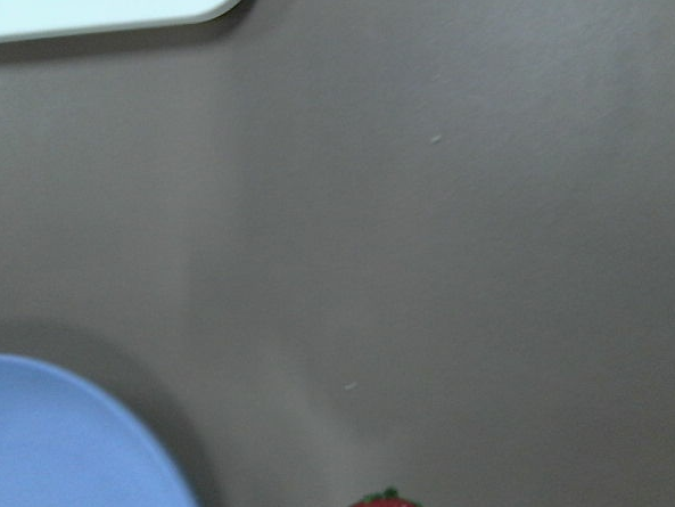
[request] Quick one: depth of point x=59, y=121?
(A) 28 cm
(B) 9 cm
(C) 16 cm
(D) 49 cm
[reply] A
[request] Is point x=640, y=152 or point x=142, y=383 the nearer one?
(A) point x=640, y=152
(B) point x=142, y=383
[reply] A
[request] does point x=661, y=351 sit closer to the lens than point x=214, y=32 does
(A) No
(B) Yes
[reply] B
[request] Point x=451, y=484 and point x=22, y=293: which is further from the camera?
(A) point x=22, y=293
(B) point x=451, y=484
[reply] A
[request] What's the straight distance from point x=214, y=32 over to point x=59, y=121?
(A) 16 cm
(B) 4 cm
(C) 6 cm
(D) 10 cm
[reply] D
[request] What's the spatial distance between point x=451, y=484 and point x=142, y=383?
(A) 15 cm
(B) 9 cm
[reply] A
